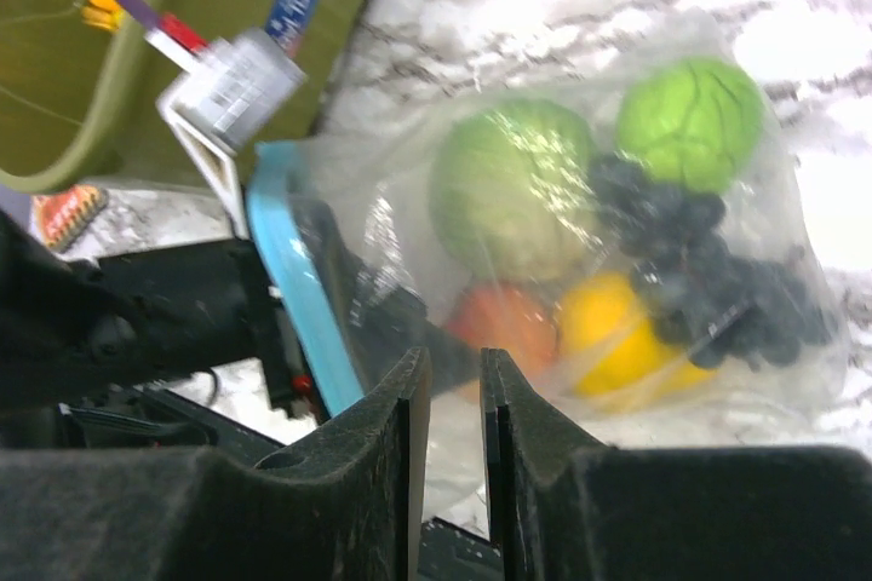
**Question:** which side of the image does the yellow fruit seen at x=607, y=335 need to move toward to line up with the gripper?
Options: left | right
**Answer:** left

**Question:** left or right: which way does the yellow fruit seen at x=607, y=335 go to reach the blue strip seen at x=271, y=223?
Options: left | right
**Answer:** left

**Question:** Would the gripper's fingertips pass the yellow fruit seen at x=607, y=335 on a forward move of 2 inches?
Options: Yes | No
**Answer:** No

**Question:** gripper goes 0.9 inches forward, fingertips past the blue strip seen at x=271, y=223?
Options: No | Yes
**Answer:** No

